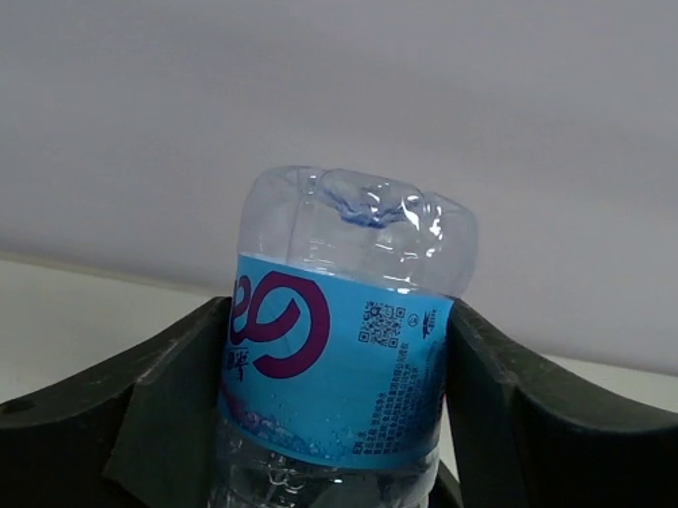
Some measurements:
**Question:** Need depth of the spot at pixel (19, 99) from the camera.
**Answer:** 16.4in from the camera.

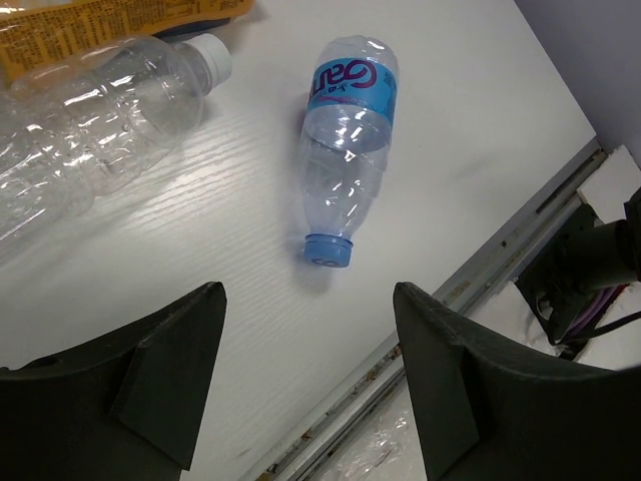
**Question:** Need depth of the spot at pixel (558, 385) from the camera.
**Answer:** 1.8in from the camera.

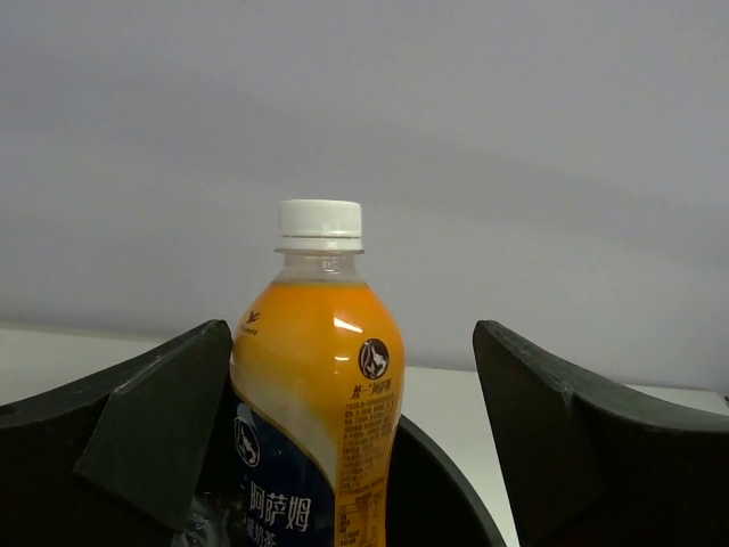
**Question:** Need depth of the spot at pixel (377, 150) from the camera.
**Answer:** 15.9in from the camera.

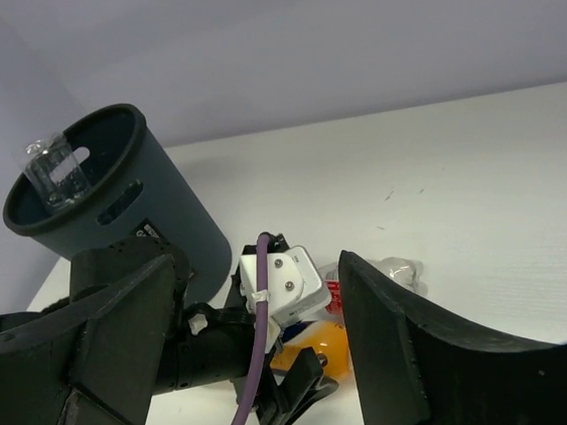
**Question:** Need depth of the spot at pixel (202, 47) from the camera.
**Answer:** 27.1in from the camera.

